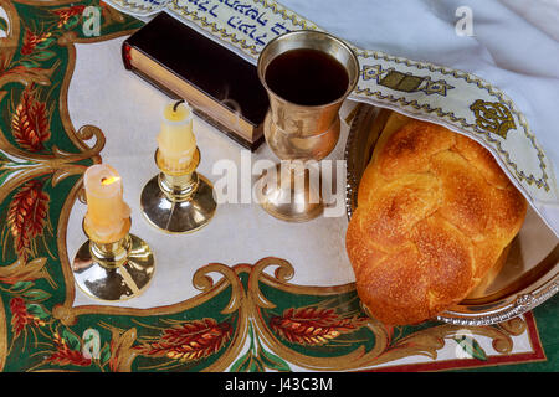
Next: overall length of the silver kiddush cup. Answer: about 7 inches
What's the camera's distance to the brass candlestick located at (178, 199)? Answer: about 37 inches
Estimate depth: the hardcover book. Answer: about 37 inches
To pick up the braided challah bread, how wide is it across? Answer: about 7 inches
